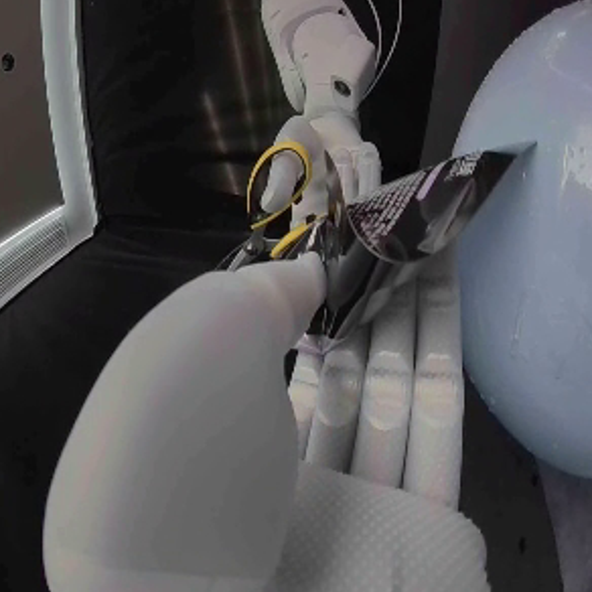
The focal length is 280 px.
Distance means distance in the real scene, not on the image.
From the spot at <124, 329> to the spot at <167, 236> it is 0.6 meters.
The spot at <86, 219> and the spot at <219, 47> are 1.0 meters apart.
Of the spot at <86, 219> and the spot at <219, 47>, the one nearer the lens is the spot at <219, 47>.
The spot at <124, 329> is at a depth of 0.8 meters.
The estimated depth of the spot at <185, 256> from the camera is 1.2 meters.
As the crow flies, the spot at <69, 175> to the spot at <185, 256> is 0.7 meters.
